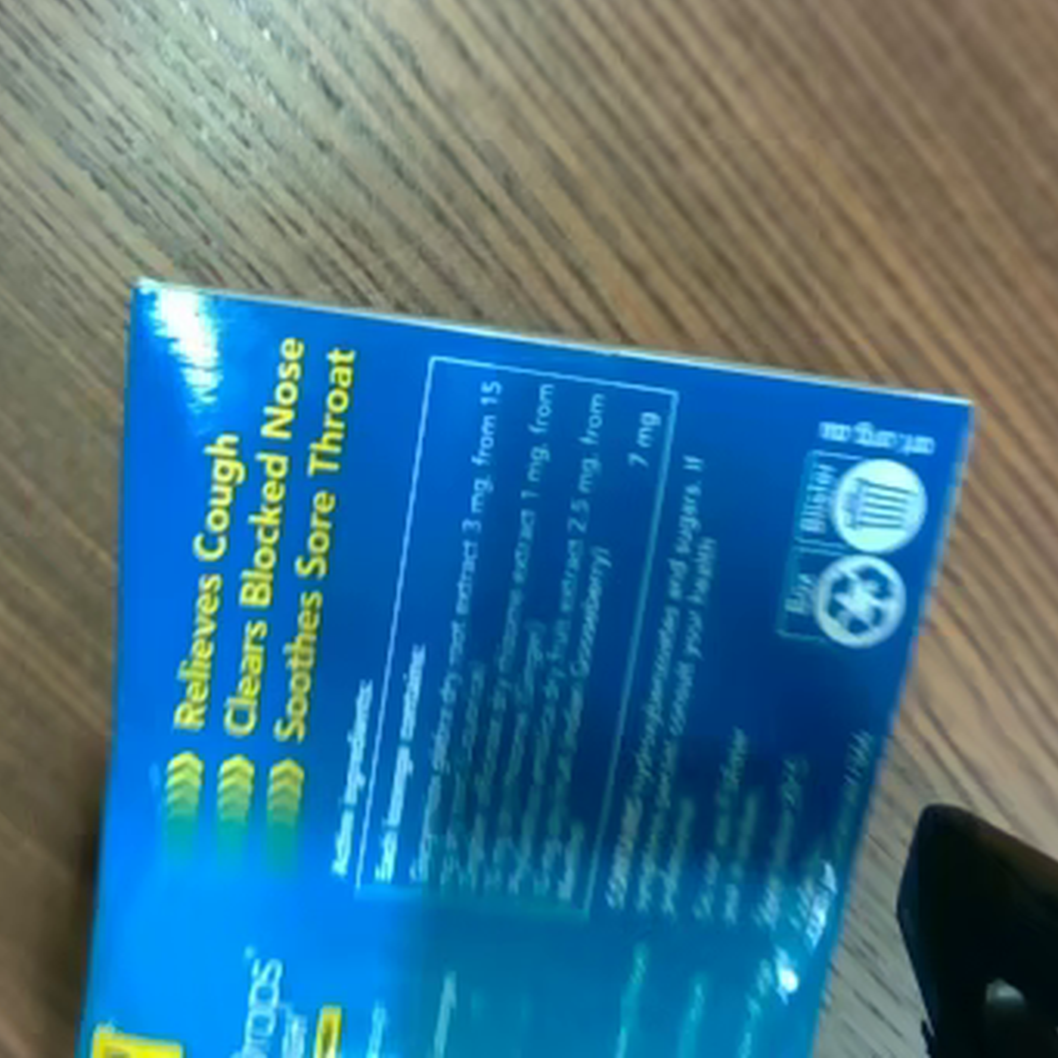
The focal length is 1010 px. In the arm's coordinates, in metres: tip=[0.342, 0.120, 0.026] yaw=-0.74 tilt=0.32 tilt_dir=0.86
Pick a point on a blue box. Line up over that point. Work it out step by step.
Blue box: pixel (516, 687)
Spot straight below the gripper: (415, 837)
Offset right in the image ≈ 0.010 m
Offset up in the image ≈ 0.016 m
Image right, in the arm's axes = (cos(yaw), sin(yaw)) = (cos(-0.74), sin(-0.74)) = (0.738, -0.674)
Image up, in the arm's axes = (-sin(yaw), cos(yaw)) = (0.674, 0.738)
Move = offset right × image right + offset up × image up = 0.010 × (0.738, -0.674) + 0.016 × (0.674, 0.738) = (0.018, 0.005) m
Target = tip + move = (0.342, 0.120) + (0.018, 0.005) = (0.360, 0.125) m
Length of the move = √(0.018² + 0.005²) = 0.019 m
Lined up before the move (within 0.02 m)? 0.019 < 0.02, so yes
